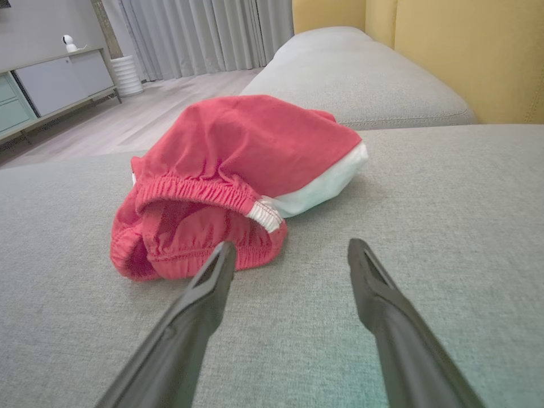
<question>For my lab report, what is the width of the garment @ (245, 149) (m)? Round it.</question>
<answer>Approx. 0.10 m</answer>
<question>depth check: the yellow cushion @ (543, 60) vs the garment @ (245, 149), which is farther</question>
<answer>The yellow cushion</answer>
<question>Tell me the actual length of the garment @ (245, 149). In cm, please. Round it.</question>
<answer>Approx. 16 cm</answer>
